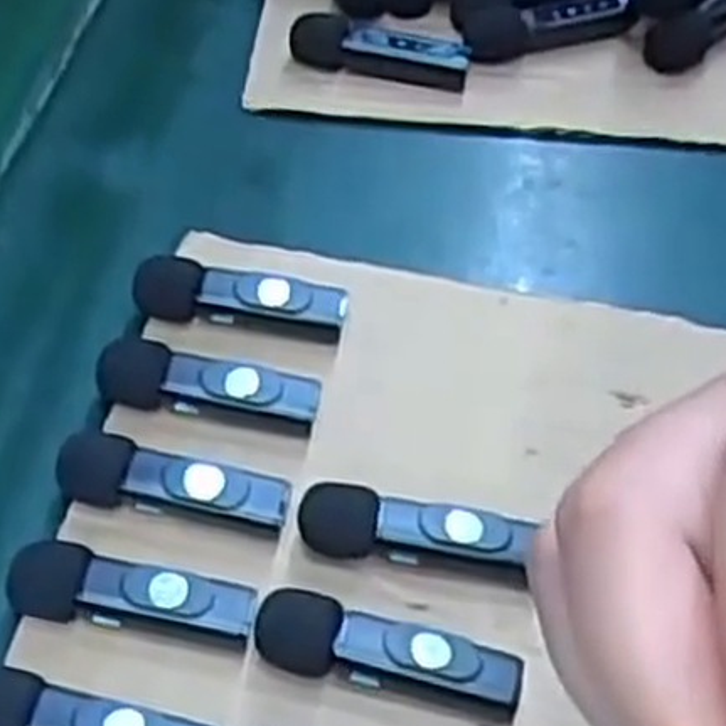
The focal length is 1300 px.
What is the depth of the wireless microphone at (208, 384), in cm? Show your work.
Edges: (96, 364), (317, 413)
Real span across the line of sight ~ 6.5 cm
Span in pixels = sqrt((317 - 96)**2 + (413 - 364)**2) = 226 px
Depth = focal length * real span / span in pixels = 1300 * 6.5 / 226 = 37.4 cm
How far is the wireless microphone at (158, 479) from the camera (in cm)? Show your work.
Edges: (56, 459), (289, 506)
Real span across the line of sight ~ 6.5 cm
Span in pixels = sqrt((289 - 56)**2 + (506 - 459)**2) = 238 px
Depth = focal length * real span / span in pixels = 1300 * 6.5 / 238 = 35.5 cm
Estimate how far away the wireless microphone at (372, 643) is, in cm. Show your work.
Edges: (254, 623), (521, 677)
Real span across the line of sight ~ 6.8 cm
Span in pixels = sqrt((521 - 254)**2 + (677 - 623)**2) = 272 px
Depth = focal length * real span / span in pixels = 1300 * 6.8 / 272 = 32.5 cm
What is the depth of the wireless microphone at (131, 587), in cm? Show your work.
Edges: (7, 573), (255, 614)
Real span across the line of sight ~ 6.5 cm
Span in pixels = sqrt((255 - 7)**2 + (614 - 573)**2) = 251 px
Depth = focal length * real span / span in pixels = 1300 * 6.5 / 251 = 33.7 cm
